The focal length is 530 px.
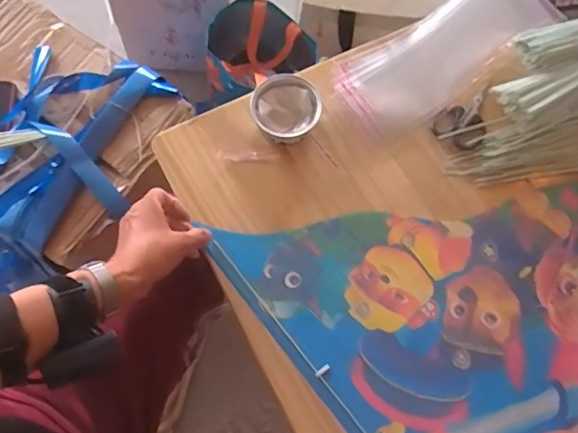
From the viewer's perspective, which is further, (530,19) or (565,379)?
(530,19)

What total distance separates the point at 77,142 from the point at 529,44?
0.669 metres

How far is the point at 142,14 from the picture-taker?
3.778 feet

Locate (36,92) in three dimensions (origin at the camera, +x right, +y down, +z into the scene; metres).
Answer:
(-0.430, -0.212, 0.883)

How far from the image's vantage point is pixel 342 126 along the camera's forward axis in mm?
679

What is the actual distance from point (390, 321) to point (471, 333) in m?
0.092

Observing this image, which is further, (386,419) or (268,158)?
(268,158)

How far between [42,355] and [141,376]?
18.5 centimetres

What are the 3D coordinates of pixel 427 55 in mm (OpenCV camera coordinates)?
(176, -205, 705)

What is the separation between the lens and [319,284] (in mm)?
613

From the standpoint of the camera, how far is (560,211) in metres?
0.680

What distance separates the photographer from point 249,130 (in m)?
0.657

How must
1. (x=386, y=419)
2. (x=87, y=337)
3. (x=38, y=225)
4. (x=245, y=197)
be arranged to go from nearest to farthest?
(x=87, y=337) < (x=386, y=419) < (x=245, y=197) < (x=38, y=225)

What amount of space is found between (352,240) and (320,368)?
0.503 feet

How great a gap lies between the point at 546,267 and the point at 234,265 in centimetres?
36.7

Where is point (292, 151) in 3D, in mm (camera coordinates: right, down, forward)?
(3, -79, 657)

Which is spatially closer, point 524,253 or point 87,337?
point 87,337

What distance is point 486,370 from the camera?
596 millimetres

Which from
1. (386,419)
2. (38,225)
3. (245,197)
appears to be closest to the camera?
(386,419)

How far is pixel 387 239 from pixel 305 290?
115mm

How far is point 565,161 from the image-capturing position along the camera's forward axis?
27.25 inches

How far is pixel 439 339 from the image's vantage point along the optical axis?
23.78 inches

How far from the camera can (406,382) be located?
586 mm
